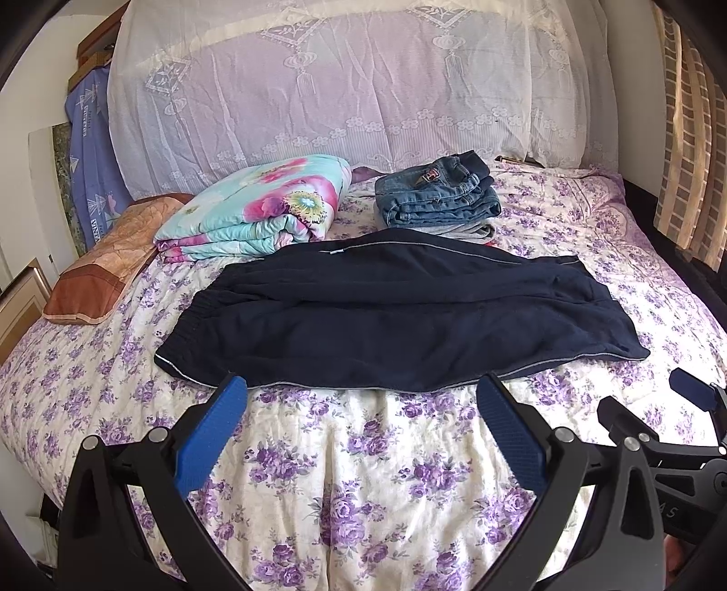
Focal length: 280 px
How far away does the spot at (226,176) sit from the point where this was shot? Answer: ~83.3 cm
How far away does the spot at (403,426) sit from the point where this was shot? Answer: ~25.9 cm
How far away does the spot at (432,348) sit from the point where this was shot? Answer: ~33.3 cm
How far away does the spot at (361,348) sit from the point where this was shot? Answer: ~33.7 cm
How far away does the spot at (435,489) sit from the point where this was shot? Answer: ~19.8 cm
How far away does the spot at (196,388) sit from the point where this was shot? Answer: ~29.4 cm
